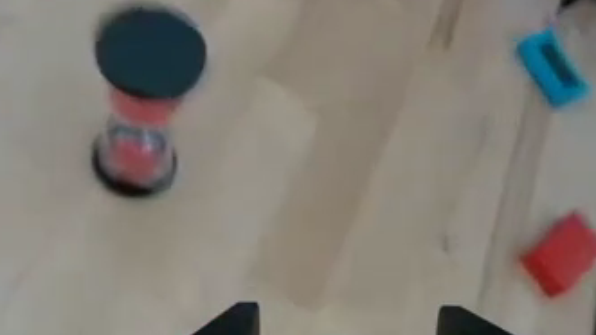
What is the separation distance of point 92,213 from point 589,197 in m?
0.37

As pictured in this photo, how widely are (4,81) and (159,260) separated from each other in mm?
132

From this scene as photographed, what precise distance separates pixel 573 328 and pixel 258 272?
0.23 metres

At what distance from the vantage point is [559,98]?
486mm

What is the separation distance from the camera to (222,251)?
32.3 cm

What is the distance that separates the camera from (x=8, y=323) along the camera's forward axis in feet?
0.87

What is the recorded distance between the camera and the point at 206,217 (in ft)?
1.08

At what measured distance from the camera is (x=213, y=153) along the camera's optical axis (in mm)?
351

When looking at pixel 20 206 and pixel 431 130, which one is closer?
pixel 20 206

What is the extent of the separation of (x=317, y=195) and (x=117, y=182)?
0.12 m

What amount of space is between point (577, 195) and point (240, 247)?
279 millimetres

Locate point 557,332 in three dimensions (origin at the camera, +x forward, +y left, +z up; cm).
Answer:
(38.1, -17.3, -11.0)

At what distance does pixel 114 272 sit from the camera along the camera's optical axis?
0.970 ft

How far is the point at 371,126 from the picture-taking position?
40.7 cm

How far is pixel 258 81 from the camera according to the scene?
390 mm

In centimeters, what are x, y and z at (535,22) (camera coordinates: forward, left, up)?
(53.8, -21.3, 12.9)

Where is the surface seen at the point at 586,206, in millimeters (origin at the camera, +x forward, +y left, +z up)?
(450, -222, -30)

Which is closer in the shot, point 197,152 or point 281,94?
point 197,152

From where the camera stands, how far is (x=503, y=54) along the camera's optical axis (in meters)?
0.50

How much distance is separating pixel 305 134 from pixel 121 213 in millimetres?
131

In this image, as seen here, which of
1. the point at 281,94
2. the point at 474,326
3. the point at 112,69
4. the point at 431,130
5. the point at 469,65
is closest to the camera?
the point at 474,326

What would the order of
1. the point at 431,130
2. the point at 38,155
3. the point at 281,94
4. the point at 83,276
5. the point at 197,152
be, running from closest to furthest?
1. the point at 83,276
2. the point at 38,155
3. the point at 197,152
4. the point at 281,94
5. the point at 431,130

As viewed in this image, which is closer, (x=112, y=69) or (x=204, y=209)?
(x=112, y=69)
